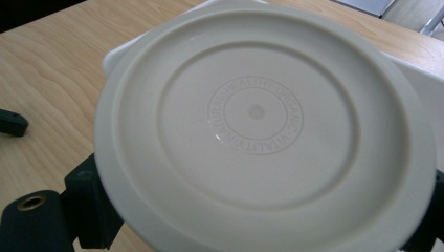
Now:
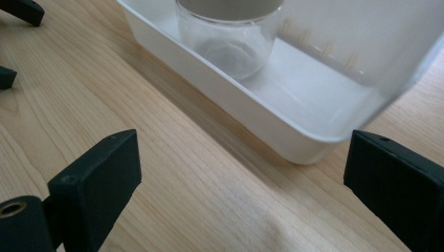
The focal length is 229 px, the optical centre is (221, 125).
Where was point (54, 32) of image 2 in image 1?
[41, 142]
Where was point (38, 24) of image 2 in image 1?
[21, 135]
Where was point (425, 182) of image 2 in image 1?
on the gripper
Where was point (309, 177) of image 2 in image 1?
out of view
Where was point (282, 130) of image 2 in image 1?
out of view
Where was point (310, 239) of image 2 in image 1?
out of view
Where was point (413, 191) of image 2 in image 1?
on the gripper
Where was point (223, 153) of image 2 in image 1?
out of view
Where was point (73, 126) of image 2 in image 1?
out of view
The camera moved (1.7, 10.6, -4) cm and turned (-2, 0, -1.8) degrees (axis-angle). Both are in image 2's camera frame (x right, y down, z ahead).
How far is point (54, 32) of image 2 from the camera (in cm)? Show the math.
Match in image 1: (41, 142)
Lens distortion: small
Corrected for the turn = (41, 142) rotated by (2, 0, 1.8) degrees = (41, 128)
Shift in y = 128 − 32 = 96 px
Pixels from centre = 128 − 125 = 3 px
Depth = (focal length × move down − pixels from centre × move ahead) ÷ shift = (229 × 10.6 − 3 × (-4)) ÷ 96 = (2427.4 − (-12)) ÷ 96 = 2439.4 ÷ 96 = 25.4 cm
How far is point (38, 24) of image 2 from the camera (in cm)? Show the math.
Match in image 1: (21, 135)
Lens distortion: small
Corrected for the turn = (21, 135) rotated by (2, 0, 1.8) degrees = (21, 121)
Shift in y = 121 − 24 = 97 px
Pixels from centre = 121 − 125 = -4 px
Depth = (focal length × move down − pixels from centre × move ahead) ÷ shift = (229 × 10.6 − (-4) × (-4)) ÷ 97 = (2427.4 − 16) ÷ 97 = 2411.4 ÷ 97 = 24.9 cm
